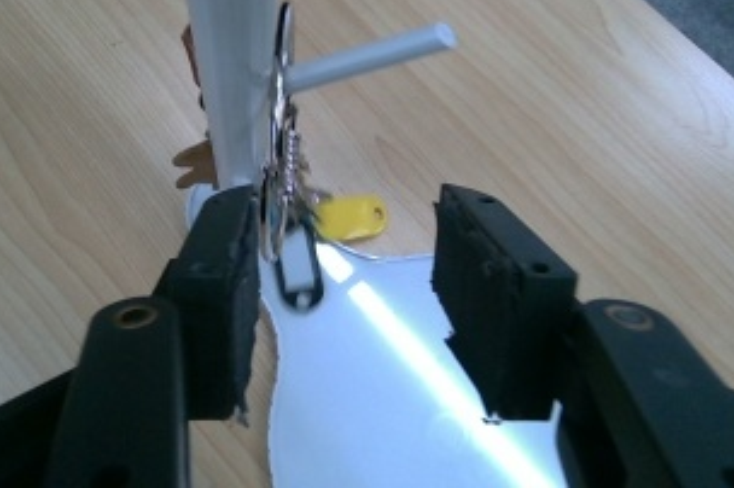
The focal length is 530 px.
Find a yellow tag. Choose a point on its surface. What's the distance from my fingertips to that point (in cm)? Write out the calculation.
Where the fingertips would meet: at (344, 228), depth ≈ 11.2 cm
Yellow tag: at (351, 218), depth ≈ 27.3 cm
Ahead = object depth - fingertip depth = 27.3 - 11.2 = 16.1 cm
Right of the fingertips ≈ 1.6 cm
Down from the fingertips ≈ 0.4 cm
Total distance = √(ahead² + right² + down²) = √(16.1² + 1.6² + 0.4²) = 16.2 cm
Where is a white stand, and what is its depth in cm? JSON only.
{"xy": [230, 42], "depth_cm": 11.7}
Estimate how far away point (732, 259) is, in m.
0.292
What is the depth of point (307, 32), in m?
0.317
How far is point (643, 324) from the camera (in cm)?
6.6
